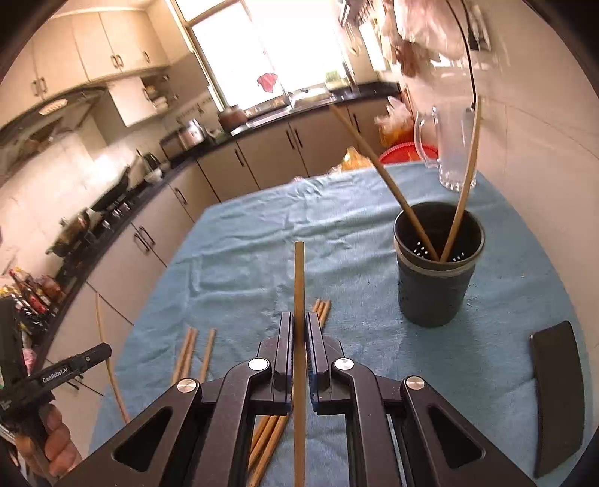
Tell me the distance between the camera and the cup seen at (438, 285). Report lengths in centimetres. From the viewpoint of this photo, the cup seen at (438, 285) is 15.3 centimeters away.
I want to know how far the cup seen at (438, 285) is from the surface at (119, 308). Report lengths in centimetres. Measured in 3D, the distance from the cup seen at (438, 285) to the surface at (119, 308) is 114.4 centimeters.
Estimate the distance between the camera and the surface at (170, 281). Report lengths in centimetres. In this image, the depth of the surface at (170, 281) is roughly 42.2 centimeters.
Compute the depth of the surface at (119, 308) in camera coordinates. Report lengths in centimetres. The depth of the surface at (119, 308) is 80.9 centimeters.
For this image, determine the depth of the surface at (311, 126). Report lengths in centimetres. In this image, the depth of the surface at (311, 126) is roughly 122.2 centimeters.
